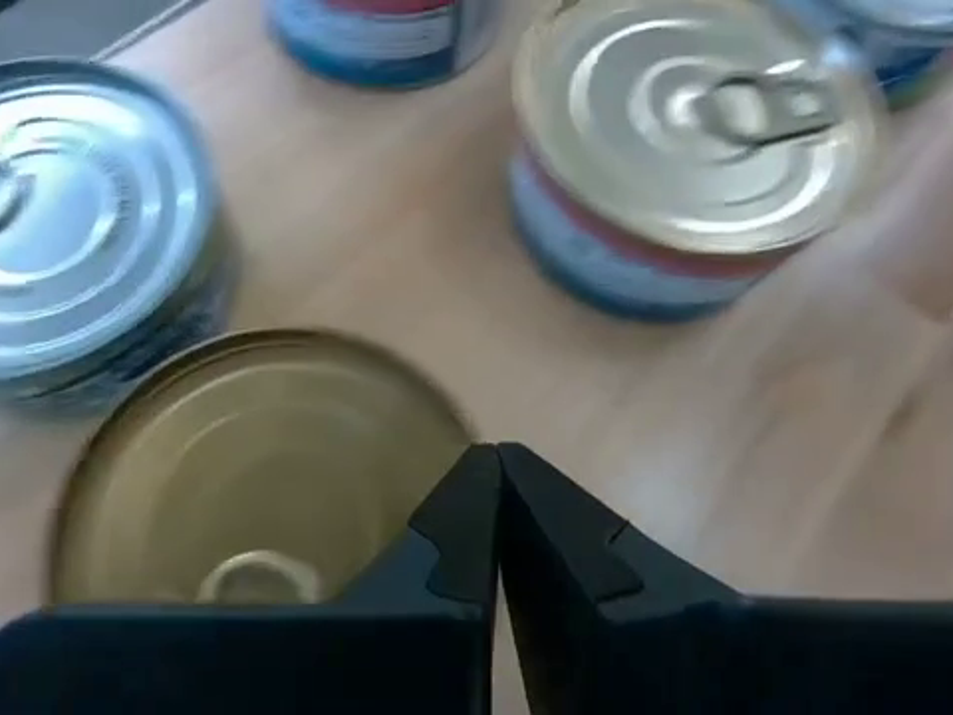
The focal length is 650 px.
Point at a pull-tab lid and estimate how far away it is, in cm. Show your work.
Position in the image: (701, 118)
Edges: (525, 127), (880, 127)
Size in the image = 880 - 525 = 355 px
Physical size ≈ 8.6 cm
Distance from the camera = focal length × physical size / size in the image = 650 × 8.6 / 355 = 15.7 cm
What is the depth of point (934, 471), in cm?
21.0
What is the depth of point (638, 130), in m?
0.149
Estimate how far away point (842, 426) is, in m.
0.214
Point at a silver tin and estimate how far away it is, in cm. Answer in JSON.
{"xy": [66, 151], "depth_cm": 15.2}
